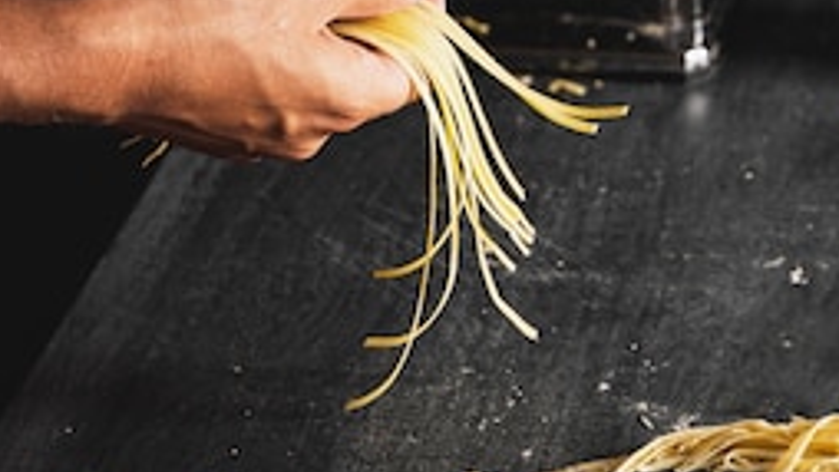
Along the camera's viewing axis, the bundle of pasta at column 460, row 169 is 176cm out.
